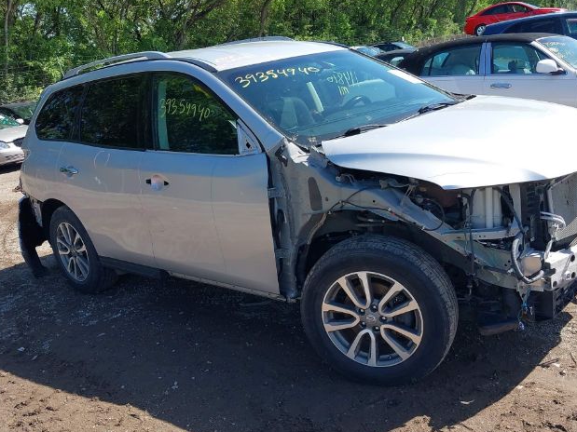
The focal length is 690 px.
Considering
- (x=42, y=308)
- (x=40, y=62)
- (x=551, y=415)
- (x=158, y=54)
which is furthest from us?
(x=40, y=62)

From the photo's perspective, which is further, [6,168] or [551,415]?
[6,168]

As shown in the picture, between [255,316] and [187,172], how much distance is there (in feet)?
4.25

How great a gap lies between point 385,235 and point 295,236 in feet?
1.78

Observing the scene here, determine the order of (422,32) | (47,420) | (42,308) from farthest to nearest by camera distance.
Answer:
(422,32) > (42,308) > (47,420)

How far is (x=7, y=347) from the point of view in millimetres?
5327

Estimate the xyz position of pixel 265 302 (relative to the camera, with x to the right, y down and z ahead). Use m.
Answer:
(-0.18, 0.66, 5.27)

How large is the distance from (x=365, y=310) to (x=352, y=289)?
0.14 metres

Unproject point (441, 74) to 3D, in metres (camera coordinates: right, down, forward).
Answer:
(2.20, -2.03, 9.91)

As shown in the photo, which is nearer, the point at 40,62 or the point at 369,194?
the point at 369,194

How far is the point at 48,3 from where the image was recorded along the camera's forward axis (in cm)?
2286

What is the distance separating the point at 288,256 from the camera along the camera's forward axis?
4.18 m

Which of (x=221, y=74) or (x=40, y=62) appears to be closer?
(x=221, y=74)

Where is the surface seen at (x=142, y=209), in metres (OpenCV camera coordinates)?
(-1.05, -0.05, 4.98)

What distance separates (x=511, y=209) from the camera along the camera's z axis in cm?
352

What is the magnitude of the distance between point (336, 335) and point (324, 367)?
0.41 m

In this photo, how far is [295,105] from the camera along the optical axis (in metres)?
4.50

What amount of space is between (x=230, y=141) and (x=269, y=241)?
72 centimetres

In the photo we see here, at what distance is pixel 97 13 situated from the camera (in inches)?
985

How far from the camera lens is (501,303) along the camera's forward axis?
3.71 meters

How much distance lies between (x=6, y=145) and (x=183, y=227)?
1135cm

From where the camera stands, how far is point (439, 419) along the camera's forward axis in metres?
3.61

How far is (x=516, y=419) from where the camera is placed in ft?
11.6
